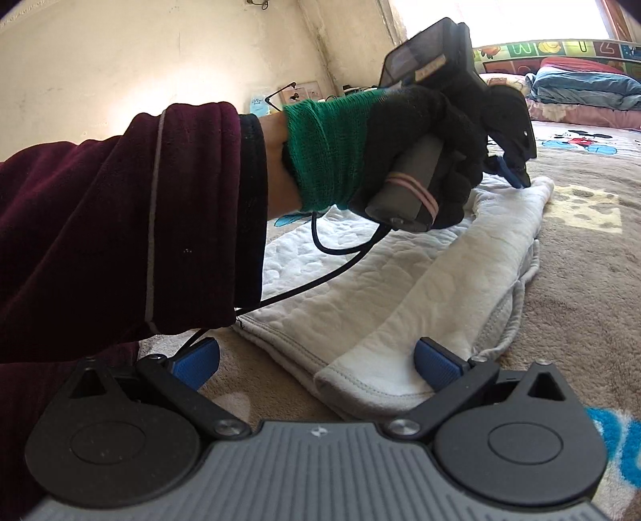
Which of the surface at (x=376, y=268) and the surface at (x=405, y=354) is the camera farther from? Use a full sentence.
When the surface at (x=376, y=268) and the surface at (x=405, y=354) are compared by camera distance, the farther is the surface at (x=376, y=268).
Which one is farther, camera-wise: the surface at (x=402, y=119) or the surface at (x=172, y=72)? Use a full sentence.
Between the surface at (x=402, y=119) and the surface at (x=172, y=72), the object deeper in the scene is the surface at (x=172, y=72).
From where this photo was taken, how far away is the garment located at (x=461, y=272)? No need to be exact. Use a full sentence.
The garment located at (x=461, y=272) sits 150 millimetres from the camera.
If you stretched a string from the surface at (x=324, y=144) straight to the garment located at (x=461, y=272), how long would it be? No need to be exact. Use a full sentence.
distance from the surface at (x=324, y=144) to the garment located at (x=461, y=272) is roughly 102 millimetres
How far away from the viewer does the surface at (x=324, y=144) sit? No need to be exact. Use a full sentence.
Measured from the camera, the surface at (x=324, y=144) is 152 millimetres away.
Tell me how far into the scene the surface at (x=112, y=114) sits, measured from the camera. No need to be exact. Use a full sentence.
The surface at (x=112, y=114) is at a depth of 1318 millimetres.
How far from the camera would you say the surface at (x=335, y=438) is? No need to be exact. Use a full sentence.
The surface at (x=335, y=438) is at a depth of 53 millimetres.
